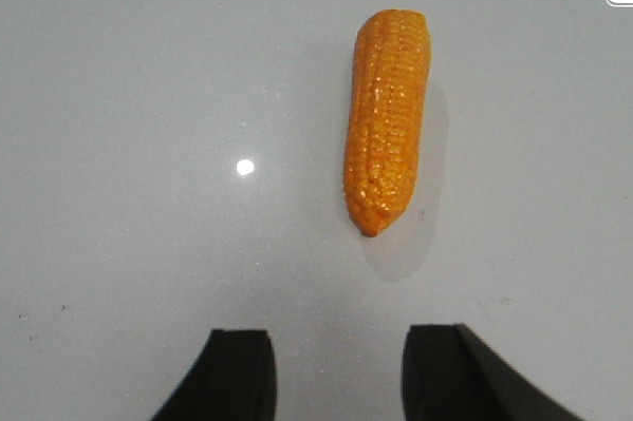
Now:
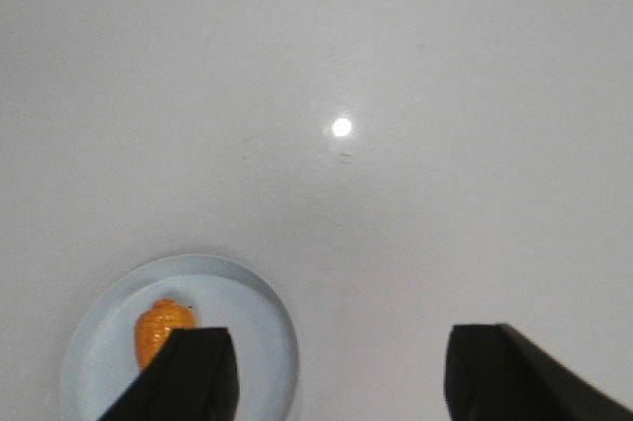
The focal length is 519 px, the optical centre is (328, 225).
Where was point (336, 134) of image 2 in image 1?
out of view
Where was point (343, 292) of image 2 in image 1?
[114, 70]
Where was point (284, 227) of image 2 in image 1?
[27, 36]
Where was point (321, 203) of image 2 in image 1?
[66, 1]
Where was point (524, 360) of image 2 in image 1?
on the gripper
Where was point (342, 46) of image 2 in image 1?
out of view
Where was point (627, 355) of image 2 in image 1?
[454, 10]
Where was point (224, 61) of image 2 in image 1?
out of view
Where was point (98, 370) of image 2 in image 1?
out of view
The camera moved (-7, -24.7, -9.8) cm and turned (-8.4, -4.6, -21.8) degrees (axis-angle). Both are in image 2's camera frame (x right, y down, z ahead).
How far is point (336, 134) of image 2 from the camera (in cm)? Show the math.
In image 1: out of view, so can't triangulate
Depth ≈ 47.4 cm
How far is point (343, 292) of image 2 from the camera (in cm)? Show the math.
In image 1: (114, 70)
Lens distortion: small
Without the rotation = (114, 70) rotated by (8.4, 4.6, 21.8) degrees = (237, -76)
Parallax in y = -76 - 292 = -368 px
Pixels from centre = -76 - 225 = -301 px
Depth = (focal length * move down - pixels from centre * move ahead) / parallax = (519 * (-24.7) - (-301) * (-9.8)) / (-368) = (-12819.3 - 2949.8) / (-368) = -15769.1 / (-368) = 42.9 cm
